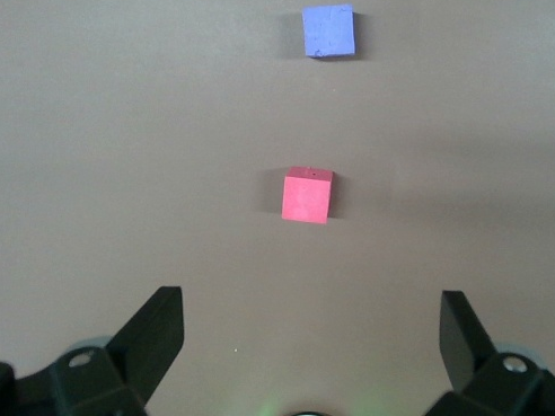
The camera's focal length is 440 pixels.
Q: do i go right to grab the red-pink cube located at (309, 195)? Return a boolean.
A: false
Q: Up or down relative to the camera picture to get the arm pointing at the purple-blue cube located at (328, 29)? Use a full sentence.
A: To be aimed dead at the purple-blue cube located at (328, 29), I should move in my camera view up.
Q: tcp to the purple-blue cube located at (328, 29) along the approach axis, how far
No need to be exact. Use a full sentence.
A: The fingertips would draw level with the purple-blue cube located at (328, 29) after a forward move of 391 millimeters.
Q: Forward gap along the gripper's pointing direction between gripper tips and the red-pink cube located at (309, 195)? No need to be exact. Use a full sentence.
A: Looking down the gripper's axis, the fingertips are behind the red-pink cube located at (309, 195) by 409 millimeters.
